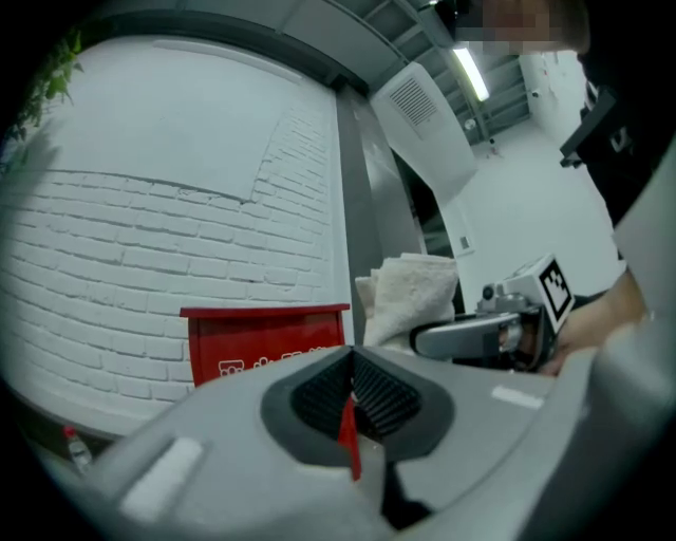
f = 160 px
**Question:** The point at (427, 133) closer than 100 centimetres to the lens? Answer yes or no.
**Answer:** No

**Question:** The point at (465, 157) closer than 100 centimetres to the lens? Answer yes or no.
**Answer:** No

**Question:** The point at (223, 247) closer than 20 centimetres to the lens? Answer yes or no.
**Answer:** No

**Question:** The point at (380, 207) closer than 100 centimetres to the lens? Answer yes or no.
**Answer:** Yes

**Question:** The point at (477, 343) closer than 4.1 centimetres to the lens? Answer yes or no.
**Answer:** No

**Question:** The point at (263, 216) closer than 100 centimetres to the lens? Answer yes or no.
**Answer:** Yes

**Question:** Tell me the distance from the viewpoint to the point at (198, 300). Reply in plain English.
**Answer:** About 38.0 centimetres.

**Question:** The point at (198, 300) and the point at (465, 157): distance? Reply in plain English.
**Answer:** About 383.4 centimetres, straight-line.

